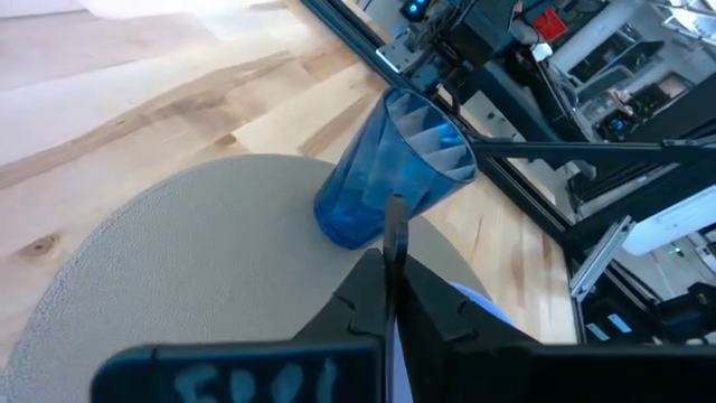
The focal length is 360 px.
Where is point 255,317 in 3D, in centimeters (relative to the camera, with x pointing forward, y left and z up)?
(22.1, 6.5, -6.9)

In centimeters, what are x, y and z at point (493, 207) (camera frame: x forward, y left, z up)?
(52.7, -19.3, -0.4)

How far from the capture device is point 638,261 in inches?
132.73

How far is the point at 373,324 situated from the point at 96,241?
0.192m

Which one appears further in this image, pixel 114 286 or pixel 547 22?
pixel 547 22

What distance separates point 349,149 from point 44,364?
20.2 centimetres

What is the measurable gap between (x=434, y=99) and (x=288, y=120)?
1.057 ft

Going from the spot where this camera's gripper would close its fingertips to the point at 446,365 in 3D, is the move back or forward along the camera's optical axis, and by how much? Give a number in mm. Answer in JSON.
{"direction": "back", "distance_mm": 49}

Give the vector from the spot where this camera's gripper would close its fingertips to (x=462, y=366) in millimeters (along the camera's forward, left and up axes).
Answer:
(-55, -5, -5)

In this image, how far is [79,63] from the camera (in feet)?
0.821

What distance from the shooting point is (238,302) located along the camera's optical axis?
22.0 centimetres

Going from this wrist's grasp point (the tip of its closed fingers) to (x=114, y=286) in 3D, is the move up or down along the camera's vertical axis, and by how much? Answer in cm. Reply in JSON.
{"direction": "down", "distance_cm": 2.3}

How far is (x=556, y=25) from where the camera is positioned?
3.601 feet

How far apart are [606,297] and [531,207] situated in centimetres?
20.5

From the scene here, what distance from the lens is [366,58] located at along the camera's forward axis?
0.550 m

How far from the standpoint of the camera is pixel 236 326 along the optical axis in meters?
0.211

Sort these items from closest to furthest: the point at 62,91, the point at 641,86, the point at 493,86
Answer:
the point at 62,91, the point at 493,86, the point at 641,86

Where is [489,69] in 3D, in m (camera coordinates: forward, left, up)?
(0.796, -0.283, 0.297)

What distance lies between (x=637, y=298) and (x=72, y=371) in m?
0.756

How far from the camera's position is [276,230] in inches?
10.61

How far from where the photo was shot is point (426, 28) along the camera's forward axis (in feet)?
1.729

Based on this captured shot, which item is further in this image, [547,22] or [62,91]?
[547,22]

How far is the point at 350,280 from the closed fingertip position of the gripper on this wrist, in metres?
0.028

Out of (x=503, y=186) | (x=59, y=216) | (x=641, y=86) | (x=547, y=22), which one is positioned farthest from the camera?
(x=641, y=86)

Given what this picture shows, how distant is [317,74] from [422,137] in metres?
0.208

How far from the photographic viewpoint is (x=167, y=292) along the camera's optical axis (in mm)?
199

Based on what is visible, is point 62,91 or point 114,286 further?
point 62,91
